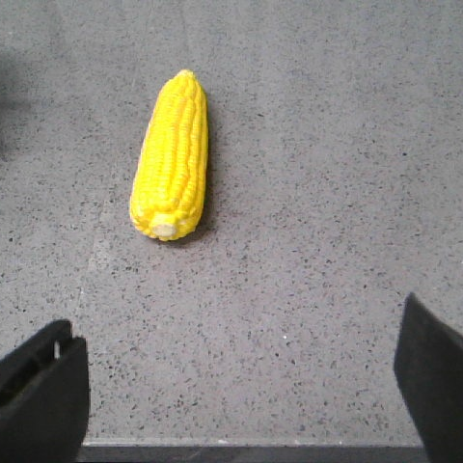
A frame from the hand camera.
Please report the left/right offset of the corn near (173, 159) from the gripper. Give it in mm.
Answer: left 44
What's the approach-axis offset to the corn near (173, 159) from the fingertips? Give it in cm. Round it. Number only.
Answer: 23
